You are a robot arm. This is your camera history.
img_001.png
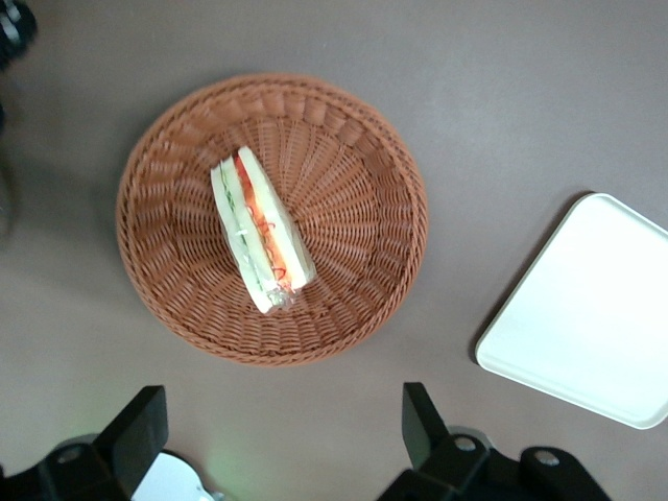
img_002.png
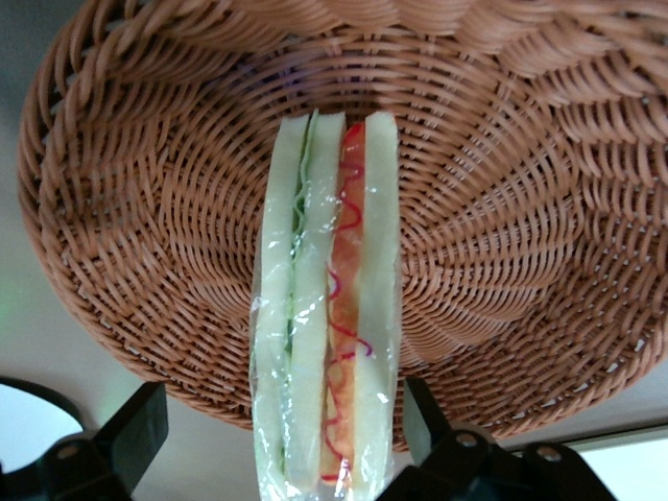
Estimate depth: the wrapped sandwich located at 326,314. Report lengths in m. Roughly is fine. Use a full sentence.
The image puts the wrapped sandwich located at 326,314 at a depth of 0.15 metres.
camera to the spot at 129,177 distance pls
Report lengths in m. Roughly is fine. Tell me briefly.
The scene depth at the spot at 129,177 is 0.18 metres.
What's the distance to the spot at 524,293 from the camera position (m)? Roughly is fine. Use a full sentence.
The estimated depth of the spot at 524,293 from the camera is 0.22 metres.
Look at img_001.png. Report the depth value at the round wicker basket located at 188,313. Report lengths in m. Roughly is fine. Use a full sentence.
The round wicker basket located at 188,313 has a depth from the camera of 0.42 metres.
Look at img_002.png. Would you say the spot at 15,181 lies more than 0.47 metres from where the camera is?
No.
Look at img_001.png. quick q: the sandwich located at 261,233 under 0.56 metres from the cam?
Yes.
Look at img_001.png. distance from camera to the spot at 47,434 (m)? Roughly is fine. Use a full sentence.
Looking through the camera, the spot at 47,434 is about 0.49 metres away.
